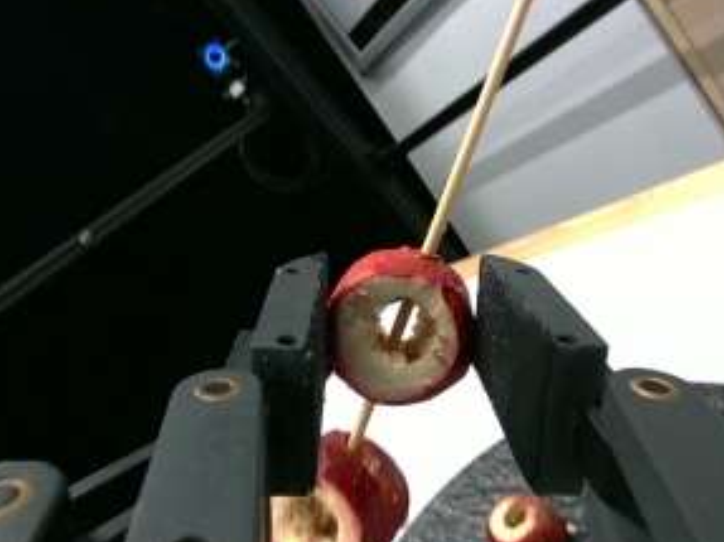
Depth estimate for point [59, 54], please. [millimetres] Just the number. 1324
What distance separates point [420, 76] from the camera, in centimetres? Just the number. 170.9
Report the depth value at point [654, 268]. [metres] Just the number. 0.344
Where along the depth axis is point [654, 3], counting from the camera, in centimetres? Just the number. 129.9
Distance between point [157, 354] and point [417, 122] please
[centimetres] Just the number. 108.7
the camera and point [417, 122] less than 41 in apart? Nope
